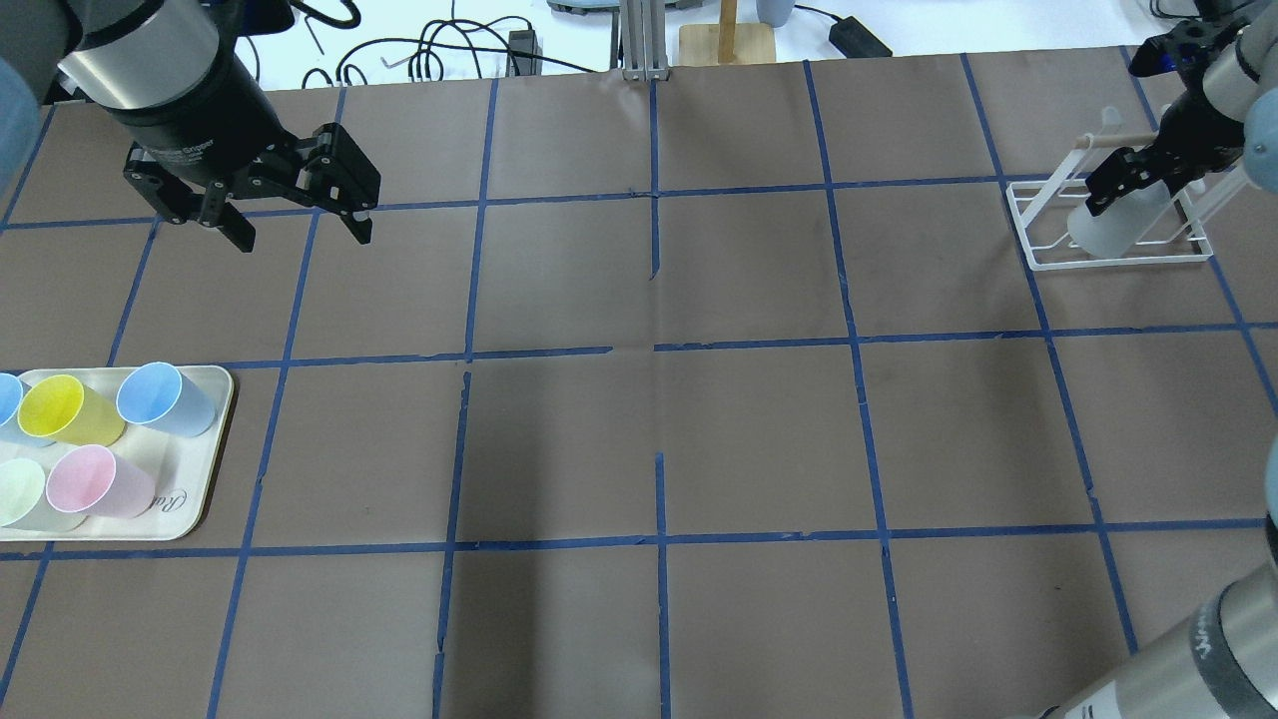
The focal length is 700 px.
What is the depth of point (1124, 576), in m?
0.743
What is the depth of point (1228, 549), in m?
0.748
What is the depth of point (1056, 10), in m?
1.181
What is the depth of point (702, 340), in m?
0.887
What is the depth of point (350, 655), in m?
0.751
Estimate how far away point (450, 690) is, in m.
0.733
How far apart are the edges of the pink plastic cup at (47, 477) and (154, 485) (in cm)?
9.9
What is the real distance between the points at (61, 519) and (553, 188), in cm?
71.4
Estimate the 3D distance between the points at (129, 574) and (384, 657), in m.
0.325
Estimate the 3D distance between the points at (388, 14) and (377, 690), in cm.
114.1
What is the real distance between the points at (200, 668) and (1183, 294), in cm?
123.3
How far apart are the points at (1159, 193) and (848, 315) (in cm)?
34.8
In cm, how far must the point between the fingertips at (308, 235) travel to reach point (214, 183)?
9.4
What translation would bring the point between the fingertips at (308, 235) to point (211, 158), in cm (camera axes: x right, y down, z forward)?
0.8, -2.1, -13.4
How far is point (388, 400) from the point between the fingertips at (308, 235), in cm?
37.2
